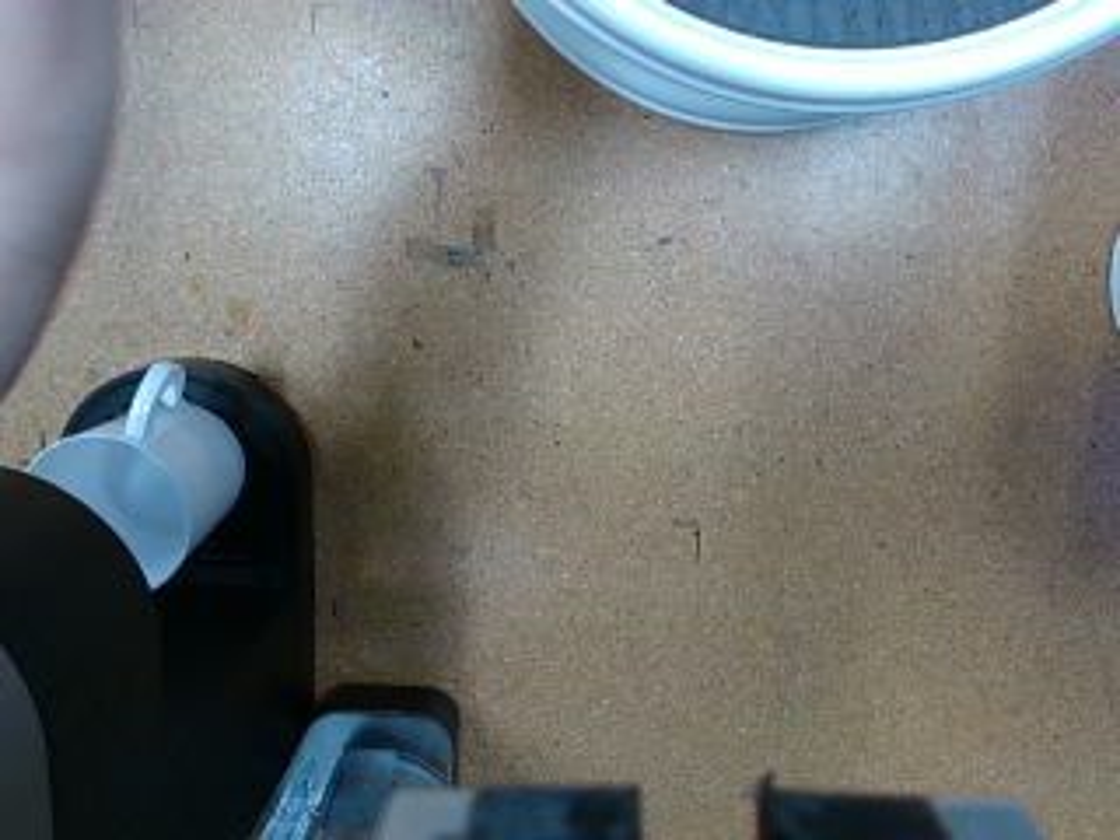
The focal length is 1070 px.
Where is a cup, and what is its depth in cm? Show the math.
Location: (159, 470)
Edges: (110, 425), (212, 527)
Size in the image = sqrt((212 - 110)^2 + (527 - 425)^2) = 144 px
Real size: about 6.2 cm
Depth = focal length * real size / size in the image = 1070 * 6.2 / 144 = 46.1 cm
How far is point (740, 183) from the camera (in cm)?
52.0
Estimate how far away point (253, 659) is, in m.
0.47
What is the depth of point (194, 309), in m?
0.54
